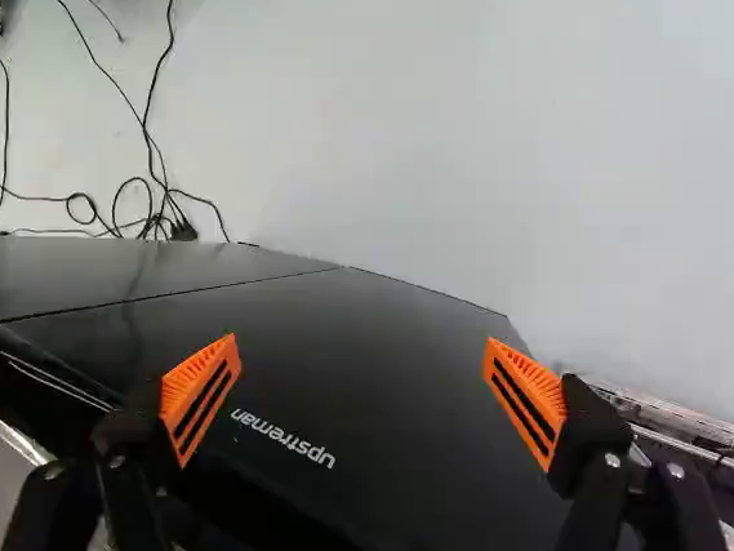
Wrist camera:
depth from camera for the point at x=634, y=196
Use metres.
about 0.71 metres

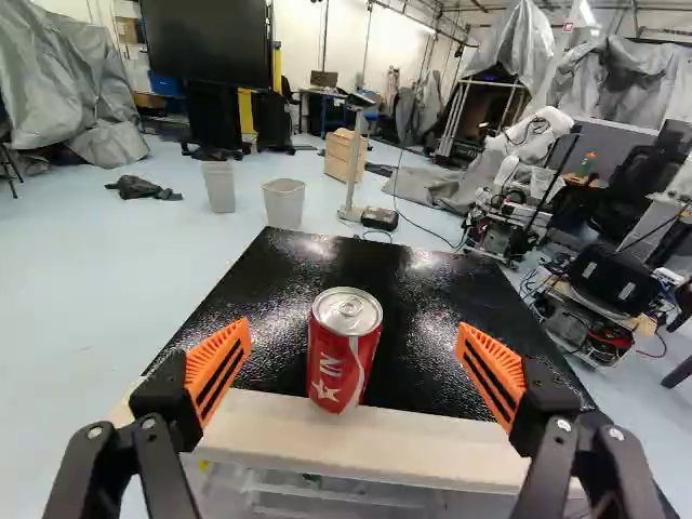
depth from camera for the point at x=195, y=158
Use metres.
about 3.69 metres

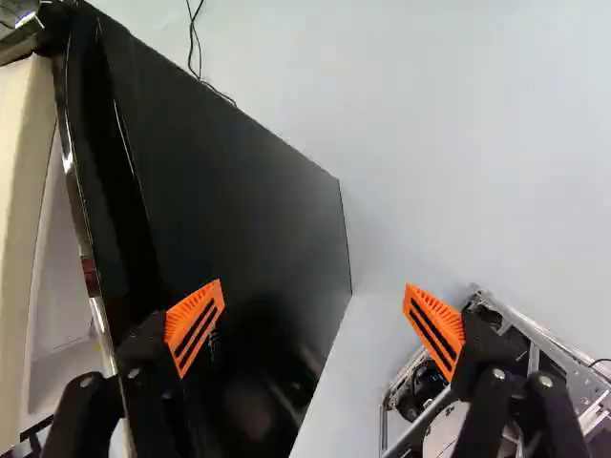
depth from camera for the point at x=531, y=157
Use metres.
about 0.69 metres

